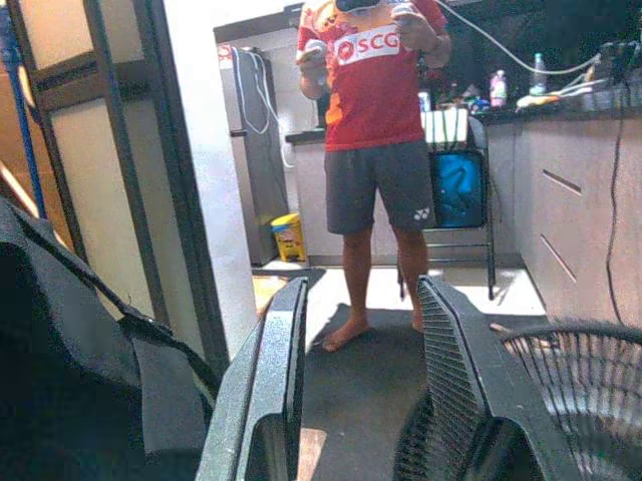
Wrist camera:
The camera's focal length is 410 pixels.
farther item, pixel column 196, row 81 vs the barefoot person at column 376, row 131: barefoot person at column 376, row 131
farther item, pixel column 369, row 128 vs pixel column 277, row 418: pixel column 369, row 128
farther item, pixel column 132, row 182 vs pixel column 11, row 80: pixel column 11, row 80
